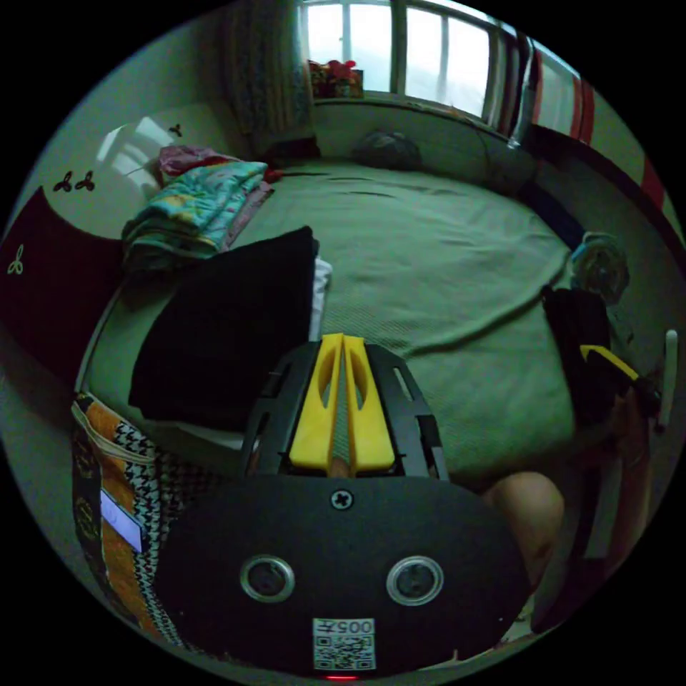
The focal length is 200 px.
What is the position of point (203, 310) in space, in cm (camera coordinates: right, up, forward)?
(-21.2, 5.8, 25.1)

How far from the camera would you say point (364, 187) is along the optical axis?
2.094 feet

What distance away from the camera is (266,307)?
0.925ft

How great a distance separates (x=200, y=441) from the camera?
0.779 feet

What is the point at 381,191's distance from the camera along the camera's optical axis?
0.620m

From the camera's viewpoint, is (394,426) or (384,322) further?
(384,322)

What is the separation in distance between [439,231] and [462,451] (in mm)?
552

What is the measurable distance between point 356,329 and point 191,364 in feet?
0.827

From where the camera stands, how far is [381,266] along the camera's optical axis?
392mm

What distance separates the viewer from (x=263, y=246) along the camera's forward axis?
1.016 feet

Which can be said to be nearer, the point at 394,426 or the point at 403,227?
the point at 394,426

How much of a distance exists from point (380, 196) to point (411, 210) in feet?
0.448

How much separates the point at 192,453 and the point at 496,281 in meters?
0.721

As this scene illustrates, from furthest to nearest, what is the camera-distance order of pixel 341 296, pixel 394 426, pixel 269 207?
1. pixel 269 207
2. pixel 341 296
3. pixel 394 426

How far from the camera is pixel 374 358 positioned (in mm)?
103

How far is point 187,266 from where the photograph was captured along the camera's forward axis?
39.7 centimetres

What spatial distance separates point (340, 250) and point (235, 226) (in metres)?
0.337

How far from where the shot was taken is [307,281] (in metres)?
0.306

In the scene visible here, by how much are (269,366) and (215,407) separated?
0.329 feet

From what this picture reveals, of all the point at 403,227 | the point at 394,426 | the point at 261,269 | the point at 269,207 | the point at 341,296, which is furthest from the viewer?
the point at 269,207

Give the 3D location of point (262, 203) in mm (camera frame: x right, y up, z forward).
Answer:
(-305, 531, 581)

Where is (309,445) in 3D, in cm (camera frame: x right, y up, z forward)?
(-1.3, -3.4, 6.6)

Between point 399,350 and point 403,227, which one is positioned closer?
point 399,350
